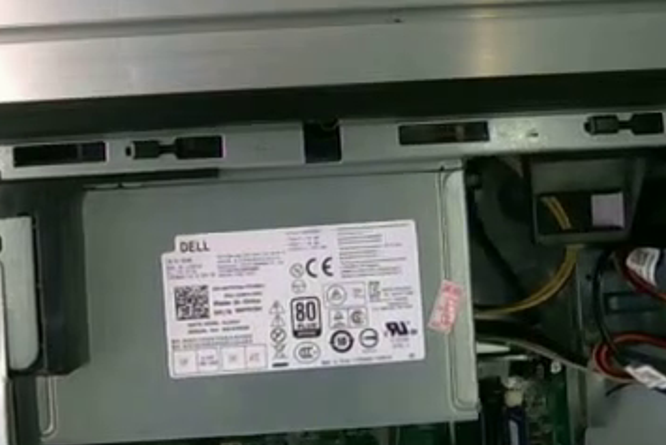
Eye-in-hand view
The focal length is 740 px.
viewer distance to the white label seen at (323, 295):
22 centimeters
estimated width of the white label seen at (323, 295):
4 centimeters
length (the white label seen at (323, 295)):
8 centimeters
